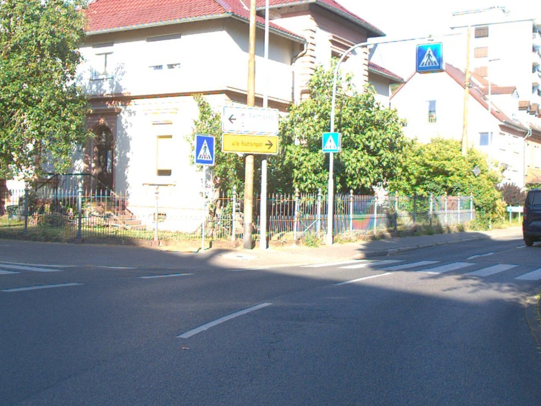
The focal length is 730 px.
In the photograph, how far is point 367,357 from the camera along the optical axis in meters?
7.23

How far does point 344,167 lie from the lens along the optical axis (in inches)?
1006

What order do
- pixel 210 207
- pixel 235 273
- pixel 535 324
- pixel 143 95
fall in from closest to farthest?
pixel 535 324 → pixel 235 273 → pixel 210 207 → pixel 143 95

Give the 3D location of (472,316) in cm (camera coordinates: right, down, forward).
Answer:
(272, 145, 1000)

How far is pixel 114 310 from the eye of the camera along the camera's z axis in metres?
9.96

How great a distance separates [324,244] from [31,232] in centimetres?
994

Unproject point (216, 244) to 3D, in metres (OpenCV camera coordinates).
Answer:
(-1.54, 1.13, 20.80)

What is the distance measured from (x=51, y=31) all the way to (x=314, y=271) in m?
11.1

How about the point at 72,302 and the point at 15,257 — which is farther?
the point at 15,257

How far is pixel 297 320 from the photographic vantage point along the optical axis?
371 inches

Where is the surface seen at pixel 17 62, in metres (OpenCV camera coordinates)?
(-7.66, -4.05, 21.91)

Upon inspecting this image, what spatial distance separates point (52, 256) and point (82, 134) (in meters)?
6.08

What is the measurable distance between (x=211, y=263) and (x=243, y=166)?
5.15 metres

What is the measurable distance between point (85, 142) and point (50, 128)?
6.02ft

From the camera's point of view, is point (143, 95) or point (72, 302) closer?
point (72, 302)

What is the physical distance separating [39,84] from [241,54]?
24.0 feet

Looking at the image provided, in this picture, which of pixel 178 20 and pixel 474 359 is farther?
pixel 178 20

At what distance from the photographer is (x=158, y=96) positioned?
26469mm

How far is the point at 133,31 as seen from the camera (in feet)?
86.9

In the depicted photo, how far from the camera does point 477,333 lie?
8574 mm

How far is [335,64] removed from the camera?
2777 cm

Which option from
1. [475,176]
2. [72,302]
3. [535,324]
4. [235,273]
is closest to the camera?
[535,324]

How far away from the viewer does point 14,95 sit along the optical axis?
71.2 ft
